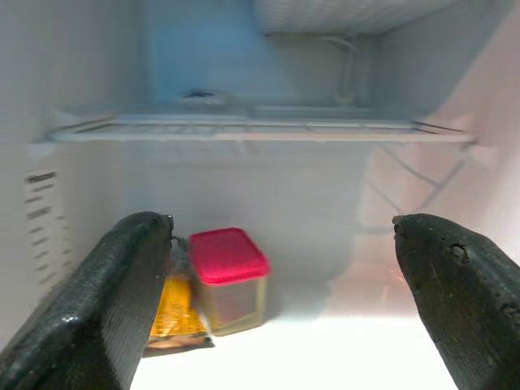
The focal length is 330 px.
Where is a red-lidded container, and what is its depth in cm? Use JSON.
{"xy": [231, 267], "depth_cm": 29.8}
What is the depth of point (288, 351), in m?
0.29
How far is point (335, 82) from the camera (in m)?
0.47
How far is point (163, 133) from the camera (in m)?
0.25
